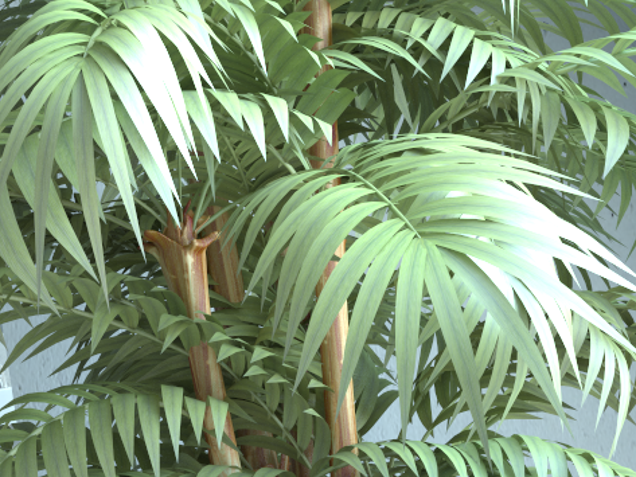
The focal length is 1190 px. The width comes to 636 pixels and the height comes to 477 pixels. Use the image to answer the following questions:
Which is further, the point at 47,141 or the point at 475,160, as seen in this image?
the point at 475,160

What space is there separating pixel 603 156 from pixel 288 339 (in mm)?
616

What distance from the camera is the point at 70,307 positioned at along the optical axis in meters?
0.87

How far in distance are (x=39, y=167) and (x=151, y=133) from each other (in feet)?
0.17

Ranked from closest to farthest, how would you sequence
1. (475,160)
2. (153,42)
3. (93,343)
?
(153,42), (475,160), (93,343)

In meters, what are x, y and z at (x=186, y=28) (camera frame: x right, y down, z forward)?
(-0.07, -0.11, 0.61)

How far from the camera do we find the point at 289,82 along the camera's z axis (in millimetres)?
876

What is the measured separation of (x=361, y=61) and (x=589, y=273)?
1305 millimetres

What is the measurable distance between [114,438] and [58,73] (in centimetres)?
51

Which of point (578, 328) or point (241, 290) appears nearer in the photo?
point (578, 328)

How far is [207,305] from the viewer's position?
3.01 ft

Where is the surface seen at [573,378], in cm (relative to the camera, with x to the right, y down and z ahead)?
(21, 11, 99)

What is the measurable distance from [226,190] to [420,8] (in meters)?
0.26

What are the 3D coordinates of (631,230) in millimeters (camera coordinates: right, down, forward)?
(534, -12, 2120)

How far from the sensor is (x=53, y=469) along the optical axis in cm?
78

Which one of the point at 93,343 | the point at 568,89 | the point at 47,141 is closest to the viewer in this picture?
the point at 47,141

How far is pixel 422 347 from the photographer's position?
1.26m

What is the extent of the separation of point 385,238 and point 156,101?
122mm

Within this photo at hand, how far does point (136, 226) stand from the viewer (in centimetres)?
51

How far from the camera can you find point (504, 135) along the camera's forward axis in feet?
3.43

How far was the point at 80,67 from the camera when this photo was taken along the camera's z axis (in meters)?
0.55

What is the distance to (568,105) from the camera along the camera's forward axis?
1016mm

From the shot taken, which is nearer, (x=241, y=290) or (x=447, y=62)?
(x=447, y=62)
